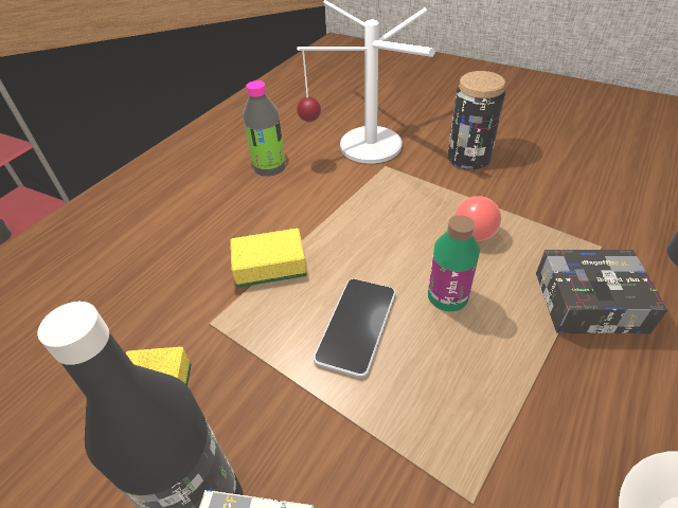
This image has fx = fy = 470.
Could you work out the distance between the jar located at 476,119 and pixel 108,98? Reply in plain English. A straight line from the jar located at 476,119 to pixel 108,98 would be 236.0 centimeters long.
What's the depth to the jar located at 476,119? Reply in plain English. In this image, the depth of the jar located at 476,119 is roughly 76.5 centimeters.
Give me the direct distance from the sponge located at 267,257 to the bottle located at 263,131. Reply in plain English. As the crow flies, the sponge located at 267,257 to the bottle located at 263,131 is 25.5 centimeters.
Quick check: how far is pixel 176,496 from pixel 351,342? Reply in plain English. The segment joining pixel 176,496 and pixel 351,342 has a length of 27.9 centimeters.
Along the viewing direction, how far away is pixel 658,374? Reply in plain English. The z-distance from the camera to pixel 658,374 is 54.4 centimeters.
How far does pixel 249,228 lie from the point of view of this shot? Reply in plain English. Pixel 249,228 lies at roughly 75.5 centimeters from the camera.
